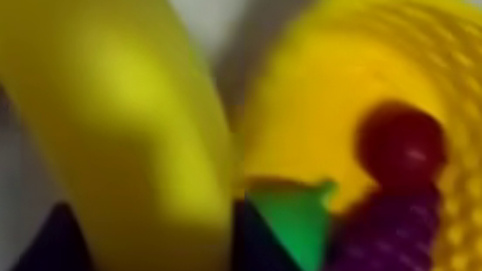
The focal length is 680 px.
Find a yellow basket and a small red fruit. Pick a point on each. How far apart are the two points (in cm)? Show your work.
Yellow basket: pixel (390, 41), depth ≈ 36.1 cm
Small red fruit: pixel (399, 137), depth ≈ 34.3 cm
Difference across the image ≈ 5.1 cm
Depth difference = 36.1 - 34.3 = 1.8 cm
Total distance = √(difference across the image² + depth difference²) = √(5.1² + 1.8²) = 5.4 cm
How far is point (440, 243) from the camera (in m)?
0.359
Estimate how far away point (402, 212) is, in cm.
34.7
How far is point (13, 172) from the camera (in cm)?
34.7
